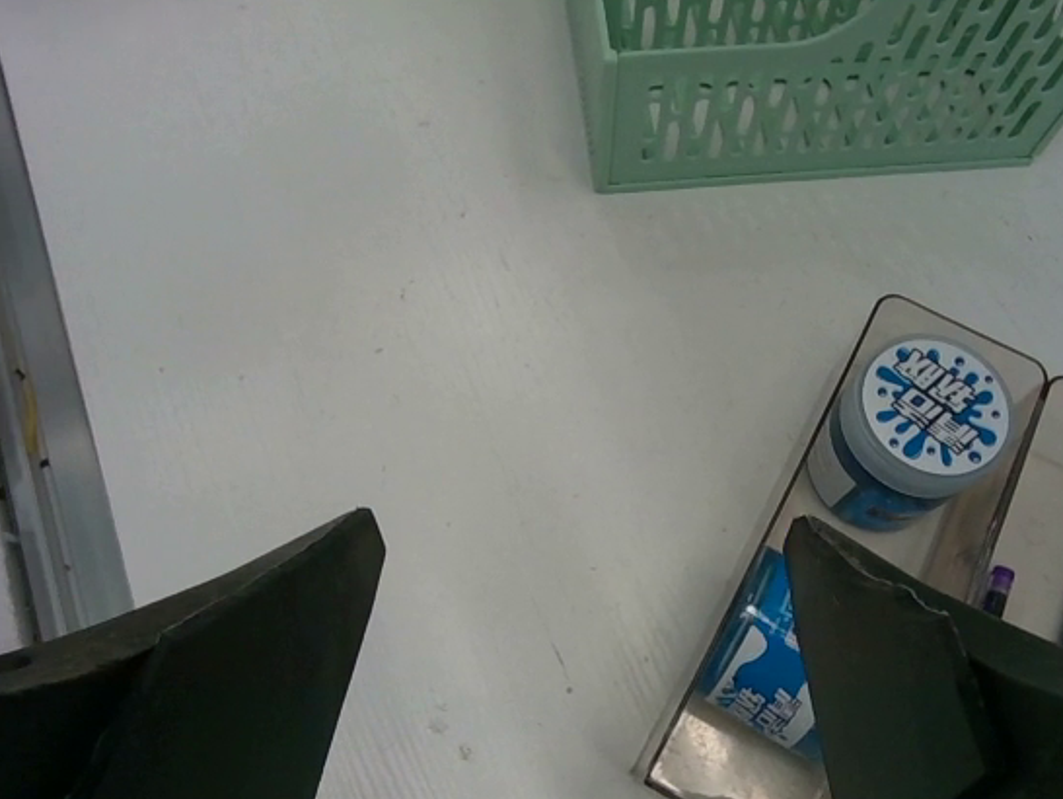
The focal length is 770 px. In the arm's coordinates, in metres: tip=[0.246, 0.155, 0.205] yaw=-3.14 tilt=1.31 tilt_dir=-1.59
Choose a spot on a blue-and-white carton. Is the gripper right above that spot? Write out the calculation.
Blue-and-white carton: at (760, 673)
Going straight down, the gripper lands at: (562, 672)
Gap right in the picture ~ 0.069 m
Gap up in the picture ~ -0.007 m
Picture right, in the arm's axes = (cos(yaw), sin(yaw)) = (cos(-3.14), sin(-3.14)) = (-1.000, -0.002)
Picture up, in the arm's axes = (-sin(yaw), cos(yaw)) = (0.002, -1.000)
Move = gap right * picture right + gap up * picture up = 0.069 * (-1.000, -0.002) + (-0.007) * (0.002, -1.000) = (-0.069, 0.007) m
Target = tip + move = (0.246, 0.155) + (-0.069, 0.007) = (0.177, 0.162) m
Distance to move = sqrt((-0.069)**2 + 0.007**2) = 0.069 m
Lined up (within 0.02 m)? 0.069 >= 0.02, so no
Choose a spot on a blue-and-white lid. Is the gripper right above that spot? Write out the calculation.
Blue-and-white lid: at (929, 410)
Going straight down, the gripper lands at: (562, 672)
Gap right in the picture ~ 0.138 m
Gap up in the picture ~ 0.091 m
Picture right, in the arm's axes = (cos(yaw), sin(yaw)) = (cos(-3.14), sin(-3.14)) = (-1.000, -0.002)
Picture up, in the arm's axes = (-sin(yaw), cos(yaw)) = (0.002, -1.000)
Move = gap right * picture right + gap up * picture up = 0.138 * (-1.000, -0.002) + 0.091 * (0.002, -1.000) = (-0.138, -0.091) m
Target = tip + move = (0.246, 0.155) + (-0.138, -0.091) = (0.108, 0.064) m
Distance to move = sqrt((-0.138)**2 + (-0.091)**2) = 0.165 m
Lined up (within 0.02 m)? 0.165 >= 0.02, so no
